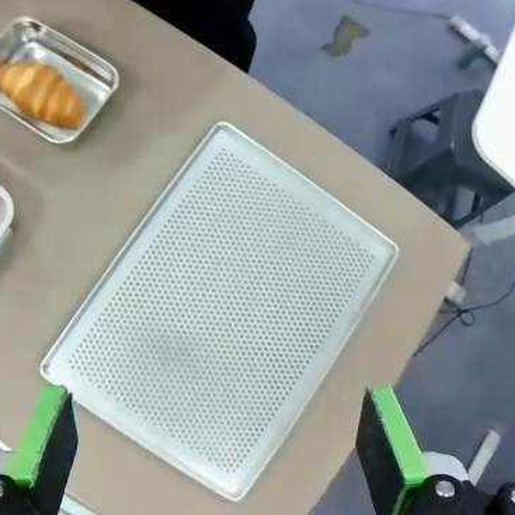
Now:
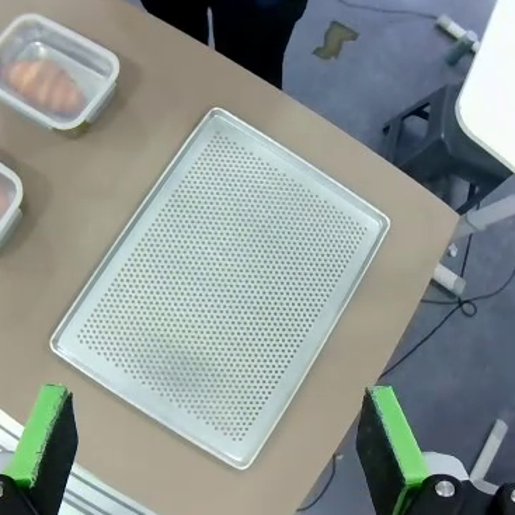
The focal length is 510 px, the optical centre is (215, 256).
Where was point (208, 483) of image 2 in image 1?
[200, 512]
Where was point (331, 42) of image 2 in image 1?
[341, 39]
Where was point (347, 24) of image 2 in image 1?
[358, 21]
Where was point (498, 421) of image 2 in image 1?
[491, 432]
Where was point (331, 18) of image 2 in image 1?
[342, 14]
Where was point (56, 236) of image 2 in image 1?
[49, 255]
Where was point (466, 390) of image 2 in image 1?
[461, 400]
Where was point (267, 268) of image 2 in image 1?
[269, 296]
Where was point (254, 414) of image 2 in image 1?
[250, 446]
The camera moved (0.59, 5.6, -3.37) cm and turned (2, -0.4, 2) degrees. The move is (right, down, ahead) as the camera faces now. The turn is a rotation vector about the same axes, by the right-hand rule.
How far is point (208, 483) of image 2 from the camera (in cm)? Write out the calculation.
Match in image 1: (200, 512)
Lens distortion: too large to triangulate
Depth: about 63.1 cm
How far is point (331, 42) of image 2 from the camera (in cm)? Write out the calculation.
Match in image 1: (341, 39)
Lens distortion: too large to triangulate
Depth: about 175.2 cm
